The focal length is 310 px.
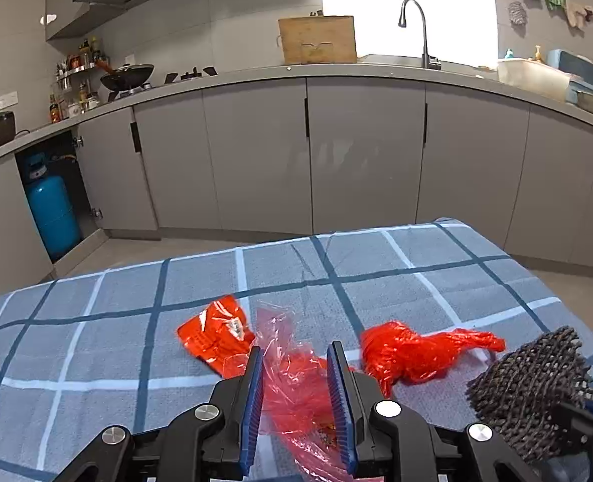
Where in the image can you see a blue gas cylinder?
[49, 213]

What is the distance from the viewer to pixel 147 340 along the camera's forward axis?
28.2cm

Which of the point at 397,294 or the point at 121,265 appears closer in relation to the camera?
the point at 397,294

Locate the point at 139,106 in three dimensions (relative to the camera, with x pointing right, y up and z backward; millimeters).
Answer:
(-709, 639, -1197)

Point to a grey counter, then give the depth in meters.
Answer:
(346, 70), 0.964 meters

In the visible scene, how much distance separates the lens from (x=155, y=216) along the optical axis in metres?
1.483

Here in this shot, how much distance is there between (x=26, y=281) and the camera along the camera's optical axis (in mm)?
1059

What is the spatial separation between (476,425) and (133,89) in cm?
180.7

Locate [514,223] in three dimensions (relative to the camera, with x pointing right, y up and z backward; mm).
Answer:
(912, 101, -1065)

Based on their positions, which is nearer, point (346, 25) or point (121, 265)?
point (346, 25)

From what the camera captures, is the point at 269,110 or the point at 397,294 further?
the point at 269,110

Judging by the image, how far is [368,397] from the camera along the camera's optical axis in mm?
81

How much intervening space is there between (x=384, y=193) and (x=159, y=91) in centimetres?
103.8

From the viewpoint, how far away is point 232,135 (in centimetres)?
118.9

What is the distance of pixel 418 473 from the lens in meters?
0.048

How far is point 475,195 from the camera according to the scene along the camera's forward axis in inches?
42.03

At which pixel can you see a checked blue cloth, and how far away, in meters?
(95, 348), 0.269 meters

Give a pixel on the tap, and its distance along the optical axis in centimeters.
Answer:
(425,53), 119.9 centimeters

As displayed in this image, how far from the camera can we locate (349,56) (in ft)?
4.246

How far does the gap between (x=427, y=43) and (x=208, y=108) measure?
105.4 centimetres

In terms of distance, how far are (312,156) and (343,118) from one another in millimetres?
194
